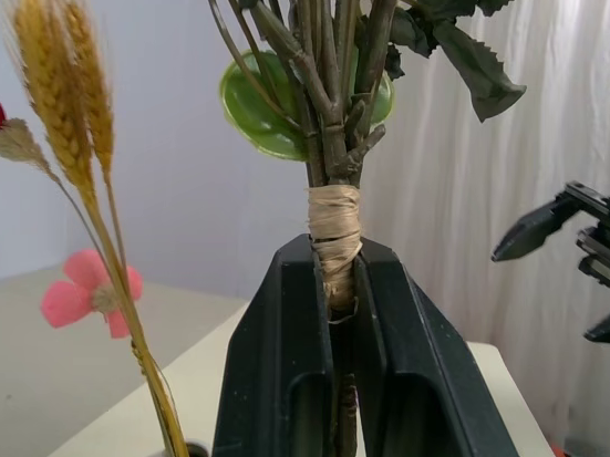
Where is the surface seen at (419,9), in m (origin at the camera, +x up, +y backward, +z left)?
(0.059, -0.116, -0.031)

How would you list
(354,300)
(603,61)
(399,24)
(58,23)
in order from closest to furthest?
(354,300), (399,24), (58,23), (603,61)

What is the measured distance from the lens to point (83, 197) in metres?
0.187

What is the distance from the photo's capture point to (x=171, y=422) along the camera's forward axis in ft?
0.671

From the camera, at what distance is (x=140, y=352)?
0.650ft

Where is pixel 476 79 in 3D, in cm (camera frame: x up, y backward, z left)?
(4.2, -12.1, -4.8)

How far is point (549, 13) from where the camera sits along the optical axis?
1079mm

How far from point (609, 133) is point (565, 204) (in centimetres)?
101.0

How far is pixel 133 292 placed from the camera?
0.713 feet

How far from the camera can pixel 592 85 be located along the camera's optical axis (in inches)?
42.49

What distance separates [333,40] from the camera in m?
0.092

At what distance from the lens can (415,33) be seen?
4.67 inches

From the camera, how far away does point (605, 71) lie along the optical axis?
42.06 inches

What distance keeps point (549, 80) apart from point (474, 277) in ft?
1.789

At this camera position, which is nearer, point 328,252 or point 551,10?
point 328,252

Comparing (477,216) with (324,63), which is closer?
(324,63)

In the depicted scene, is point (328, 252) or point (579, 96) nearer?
point (328, 252)

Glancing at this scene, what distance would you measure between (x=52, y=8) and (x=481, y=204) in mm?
1175

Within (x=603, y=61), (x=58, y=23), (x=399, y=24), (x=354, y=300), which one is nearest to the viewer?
(x=354, y=300)

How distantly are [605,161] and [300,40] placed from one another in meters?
1.259

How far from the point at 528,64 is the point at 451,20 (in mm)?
1176

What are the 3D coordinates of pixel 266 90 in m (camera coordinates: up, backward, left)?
(0.033, -0.104, 0.009)
